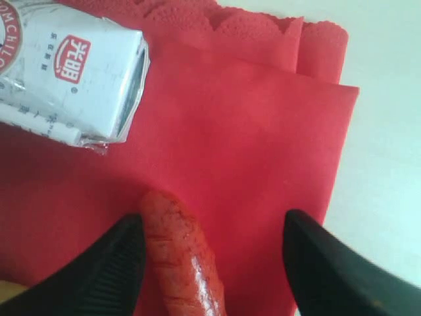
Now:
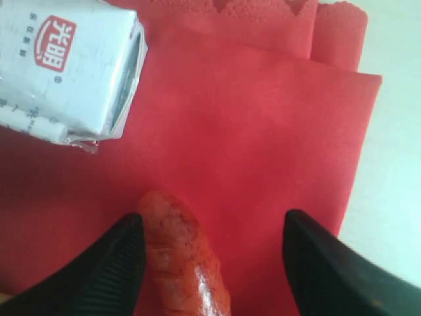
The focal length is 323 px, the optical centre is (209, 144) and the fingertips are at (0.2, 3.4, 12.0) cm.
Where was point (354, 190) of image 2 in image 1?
[334, 190]
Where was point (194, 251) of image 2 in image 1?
[192, 243]
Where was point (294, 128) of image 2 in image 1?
[281, 134]
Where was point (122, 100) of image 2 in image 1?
[128, 108]
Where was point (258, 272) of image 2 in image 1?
[250, 264]
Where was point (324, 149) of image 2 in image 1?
[308, 153]
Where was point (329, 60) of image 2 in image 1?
[313, 73]
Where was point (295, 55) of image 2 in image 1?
[283, 69]
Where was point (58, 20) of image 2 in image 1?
[75, 39]
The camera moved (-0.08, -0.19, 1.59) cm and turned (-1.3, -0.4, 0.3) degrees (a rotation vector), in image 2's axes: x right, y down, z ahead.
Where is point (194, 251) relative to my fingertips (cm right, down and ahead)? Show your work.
Same point in image 1: (192, 243)
Lens distortion: small
Corrected for the turn = (192, 243) rotated by (1.3, 0.4, -0.3) degrees = (195, 235)
Shift in y = 235 - 251 = -16 px
Pixels from centre = 235 - 144 = 91 px
Depth = (focal length * move down - pixels from centre * move ahead) / shift = (323 * (-0.19) - 91 * 1.59) / (-16) = (-61.37 - 144.69) / (-16) = -206.06 / (-16) = 12.9 cm
Right of the camera = (x - centre x) * depth / focal length = (194 - 209) * 12.9 / 323 = -0.6 cm
Down from the camera = (y - centre y) * depth / focal length = (251 - 144) * 12.9 / 323 = 4.3 cm
From the fingertips = (right, down, depth) - fingertips = (-0.6, 4.3, 12.9) - (0.2, 3.4, 12.0) = (-0.8, 0.9, 0.9) cm
Between the fingers? maybe
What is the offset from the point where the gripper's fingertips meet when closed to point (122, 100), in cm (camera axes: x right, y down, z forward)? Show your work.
Same point in image 1: (128, 108)
Lens distortion: small
Corrected for the turn = (128, 108) rotated by (1.3, 0.4, -0.3) degrees = (130, 101)
Shift in x = 130 - 122 = 8 px, too small to triangulate
Depth: about 11.9 cm
Right of the camera = (x - centre x) * depth / focal length = (122 - 209) * 11.9 / 323 = -3.2 cm
Down from the camera = (y - centre y) * depth / focal length = (100 - 144) * 11.9 / 323 = -1.6 cm
From the fingertips = (right, down, depth) - fingertips = (-3.2, -1.6, 11.9) - (0.2, 3.4, 12.0) = (-3.4, -5.0, -0.1) cm
Between the fingers? no
